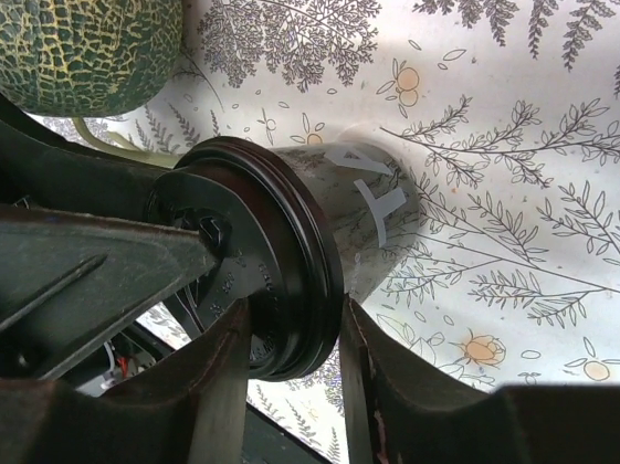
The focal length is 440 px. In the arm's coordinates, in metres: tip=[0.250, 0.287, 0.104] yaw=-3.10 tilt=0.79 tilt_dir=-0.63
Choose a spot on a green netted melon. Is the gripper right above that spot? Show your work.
Green netted melon: pixel (69, 49)
Where the gripper would land: (296, 308)
Gap right in the picture ≈ -0.131 m
Gap up in the picture ≈ 0.084 m
Picture right, in the arm's axes = (cos(yaw), sin(yaw)) = (cos(-3.10), sin(-3.10)) = (-0.999, -0.042)
Picture up, in the arm's axes = (-sin(yaw), cos(yaw)) = (0.042, -0.999)
Move = gap right × picture right + gap up × picture up = -0.131 × (-0.999, -0.042) + 0.084 × (0.042, -0.999) = (0.134, -0.078) m
New position = tip + move = (0.250, 0.287) + (0.134, -0.078) = (0.384, 0.209) m
Distance to move = √(0.134² + (-0.078)²) = 0.155 m
Lined up (within 0.02 m)? 0.155 ≥ 0.02, so no
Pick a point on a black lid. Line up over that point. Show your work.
Black lid: pixel (232, 192)
Where the gripper would land: (296, 308)
Gap right in the picture ≈ -0.015 m
Gap up in the picture ≈ 0.040 m
Picture right, in the arm's axes = (cos(yaw), sin(yaw)) = (cos(-3.10), sin(-3.10)) = (-0.999, -0.042)
Picture up, in the arm's axes = (-sin(yaw), cos(yaw)) = (0.042, -0.999)
Move = gap right × picture right + gap up × picture up = -0.015 × (-0.999, -0.042) + 0.040 × (0.042, -0.999) = (0.017, -0.039) m
New position = tip + move = (0.250, 0.287) + (0.017, -0.039) = (0.267, 0.248) m
Distance to move = √(0.017² + (-0.039)²) = 0.043 m
Lined up already (within 0.02 m)? 0.043 ≥ 0.02, so no
